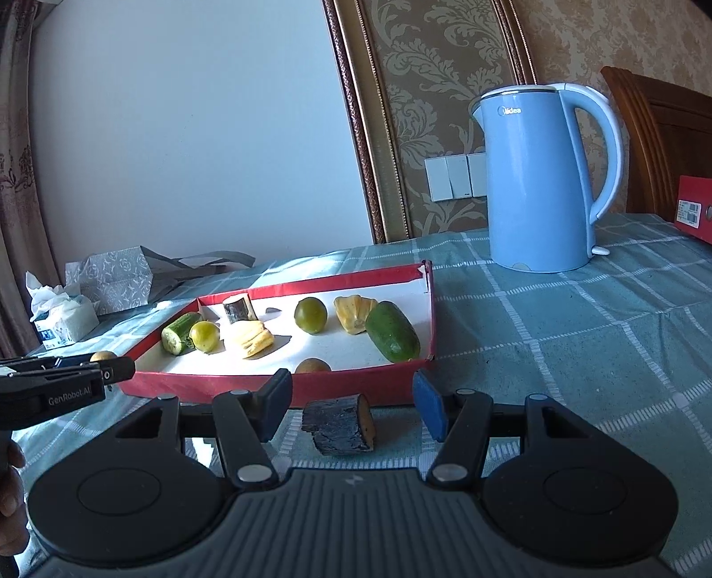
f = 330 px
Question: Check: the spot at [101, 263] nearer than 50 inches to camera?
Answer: Yes

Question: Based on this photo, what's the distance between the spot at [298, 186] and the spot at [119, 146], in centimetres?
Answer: 63

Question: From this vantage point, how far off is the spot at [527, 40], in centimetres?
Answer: 48

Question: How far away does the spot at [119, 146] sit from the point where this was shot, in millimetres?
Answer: 754

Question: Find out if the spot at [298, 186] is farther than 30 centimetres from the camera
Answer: Yes

